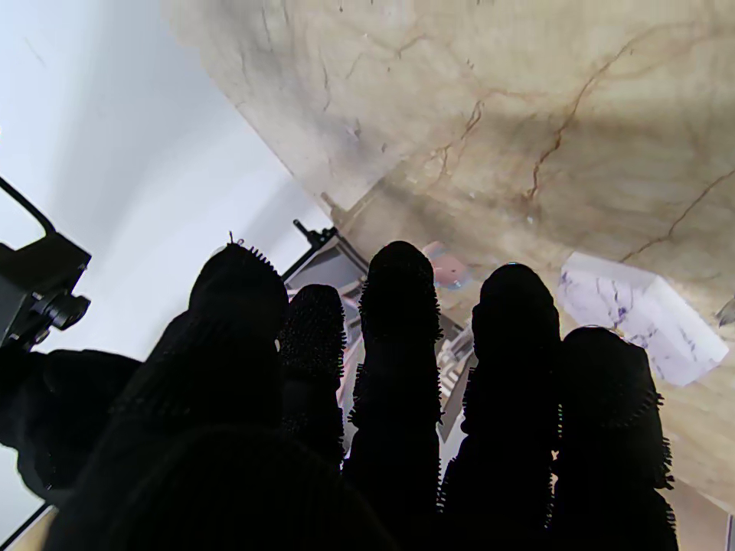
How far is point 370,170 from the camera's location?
1.390 feet

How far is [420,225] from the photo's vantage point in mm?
434

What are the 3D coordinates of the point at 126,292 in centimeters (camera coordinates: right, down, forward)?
(-84.4, 6.2, 152.5)

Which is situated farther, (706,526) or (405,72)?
(706,526)

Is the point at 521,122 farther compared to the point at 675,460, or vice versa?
the point at 675,460

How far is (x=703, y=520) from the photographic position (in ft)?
1.274

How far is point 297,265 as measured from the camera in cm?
100.6

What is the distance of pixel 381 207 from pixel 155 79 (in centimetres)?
115.7

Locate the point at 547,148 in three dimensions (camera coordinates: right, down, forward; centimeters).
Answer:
(8.5, -6.0, 19.3)

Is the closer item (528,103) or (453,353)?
(528,103)

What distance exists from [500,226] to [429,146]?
7.4 cm

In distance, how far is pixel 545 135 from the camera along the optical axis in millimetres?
188

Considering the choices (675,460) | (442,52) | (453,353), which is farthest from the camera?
(453,353)

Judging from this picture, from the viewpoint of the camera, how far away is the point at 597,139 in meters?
0.164

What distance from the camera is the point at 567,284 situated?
0.244 meters

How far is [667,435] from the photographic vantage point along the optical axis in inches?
13.28

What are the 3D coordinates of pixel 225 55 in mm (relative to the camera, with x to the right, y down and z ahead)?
(-170, -265, 524)

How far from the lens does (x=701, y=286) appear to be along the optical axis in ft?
0.580

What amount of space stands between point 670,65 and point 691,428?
0.952 ft

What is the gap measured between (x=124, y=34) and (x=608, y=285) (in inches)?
58.06

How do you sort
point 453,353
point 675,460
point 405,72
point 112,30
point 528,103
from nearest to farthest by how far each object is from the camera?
point 528,103
point 405,72
point 675,460
point 453,353
point 112,30

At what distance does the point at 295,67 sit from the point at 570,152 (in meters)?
0.270

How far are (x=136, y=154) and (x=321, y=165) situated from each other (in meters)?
1.060
